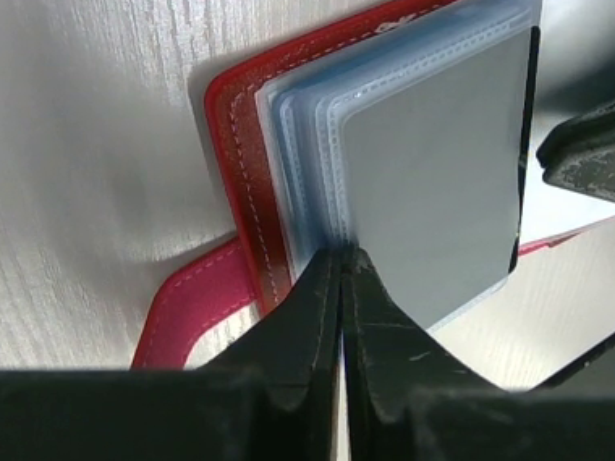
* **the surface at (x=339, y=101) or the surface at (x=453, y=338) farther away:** The surface at (x=453, y=338)
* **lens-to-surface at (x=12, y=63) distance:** 10 centimeters
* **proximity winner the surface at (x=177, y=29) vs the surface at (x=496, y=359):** The surface at (x=177, y=29)
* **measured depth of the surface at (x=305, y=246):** 14 centimeters
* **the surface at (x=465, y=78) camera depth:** 13 centimeters
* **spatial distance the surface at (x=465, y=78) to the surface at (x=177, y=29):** 6 centimeters
